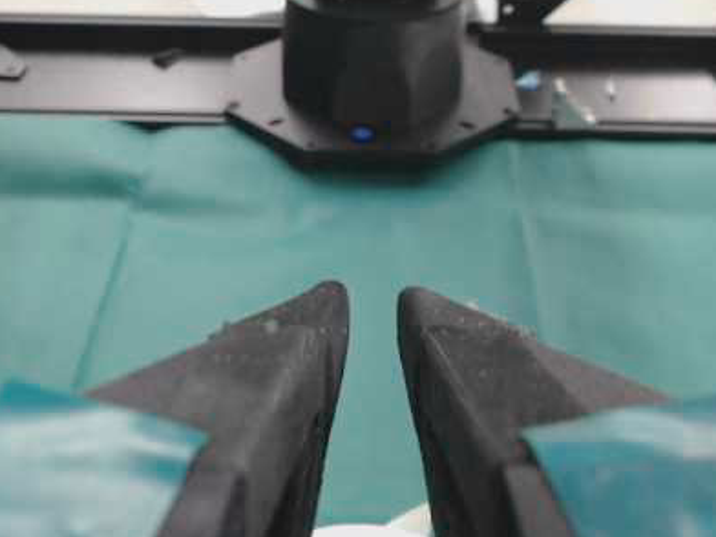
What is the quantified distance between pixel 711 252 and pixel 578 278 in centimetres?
8.6

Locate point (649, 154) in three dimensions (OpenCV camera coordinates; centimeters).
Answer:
(18.7, -7.3, 75.0)

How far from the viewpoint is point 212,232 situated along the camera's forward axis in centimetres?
66.0

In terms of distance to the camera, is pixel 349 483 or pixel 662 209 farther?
pixel 662 209

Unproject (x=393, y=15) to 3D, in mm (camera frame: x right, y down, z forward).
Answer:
(21, -153, 700)

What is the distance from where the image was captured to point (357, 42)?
705 millimetres

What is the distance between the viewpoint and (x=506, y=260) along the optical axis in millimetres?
643

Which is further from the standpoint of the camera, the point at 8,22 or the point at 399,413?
the point at 8,22

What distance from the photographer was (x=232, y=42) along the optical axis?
0.87 meters

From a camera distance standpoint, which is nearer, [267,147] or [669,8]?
[267,147]

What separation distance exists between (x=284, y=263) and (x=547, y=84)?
28.9cm

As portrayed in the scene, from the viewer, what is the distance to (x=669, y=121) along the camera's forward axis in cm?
78.2

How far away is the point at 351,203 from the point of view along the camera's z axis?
0.69 m

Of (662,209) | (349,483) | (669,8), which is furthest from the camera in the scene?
(669,8)

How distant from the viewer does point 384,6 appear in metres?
0.71

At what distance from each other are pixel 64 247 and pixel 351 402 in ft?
0.67

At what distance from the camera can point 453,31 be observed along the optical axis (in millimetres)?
733

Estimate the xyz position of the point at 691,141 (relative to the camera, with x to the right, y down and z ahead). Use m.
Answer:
(0.220, -0.084, 0.770)

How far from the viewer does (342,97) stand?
728 millimetres

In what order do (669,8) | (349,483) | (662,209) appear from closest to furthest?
1. (349,483)
2. (662,209)
3. (669,8)

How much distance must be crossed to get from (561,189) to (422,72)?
0.371 ft

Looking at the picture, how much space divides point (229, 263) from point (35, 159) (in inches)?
6.26

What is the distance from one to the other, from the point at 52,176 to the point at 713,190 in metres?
0.40
